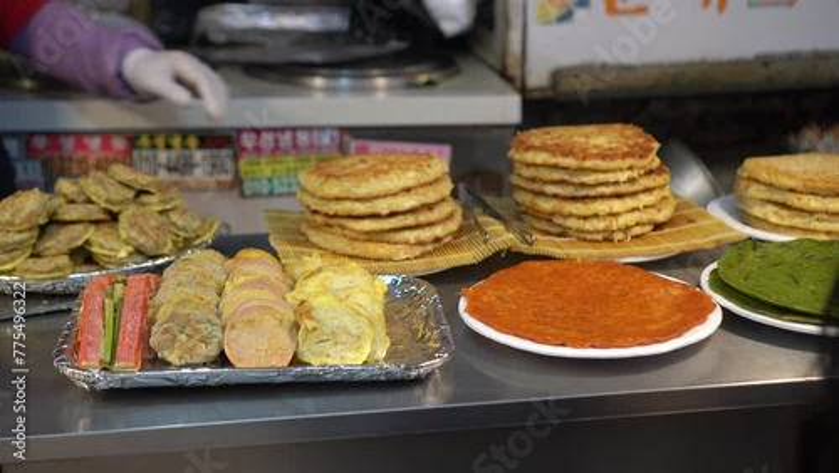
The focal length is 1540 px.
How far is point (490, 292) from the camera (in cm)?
149.1
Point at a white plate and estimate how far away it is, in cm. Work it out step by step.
Pixel: (596, 353)
Edges: (465, 322), (707, 336)
Span in the image = √((707 - 465)² + (336 - 322)²) = 242 px
Real span ≈ 22.1 cm
Distance from the camera = focal length · real span / span in the image = 1540 · 22.1 / 242 = 140.6 cm
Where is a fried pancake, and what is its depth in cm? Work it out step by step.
Pixel: (588, 304)
Edges: (463, 294), (715, 307)
Span in the image = √((715 - 463)² + (307 - 294)²) = 252 px
Real span ≈ 23.9 cm
Distance from the camera = focal length · real span / span in the image = 1540 · 23.9 / 252 = 146.1 cm
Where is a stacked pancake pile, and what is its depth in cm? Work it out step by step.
Pixel: (591, 181)
Edges: (514, 168), (672, 195)
Span in the image = √((672 - 514)² + (195 - 168)²) = 160 px
Real span ≈ 17.4 cm
Distance from the camera = focal length · real span / span in the image = 1540 · 17.4 / 160 = 167.5 cm
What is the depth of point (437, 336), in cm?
139.3
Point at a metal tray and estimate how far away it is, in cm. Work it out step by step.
Pixel: (401, 356)
Edges: (62, 373), (448, 332)
Span in the image = √((448 - 62)² + (373 - 332)²) = 388 px
Real span ≈ 34.8 cm
Distance from the camera = focal length · real span / span in the image = 1540 · 34.8 / 388 = 138.1 cm
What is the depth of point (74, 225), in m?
1.567
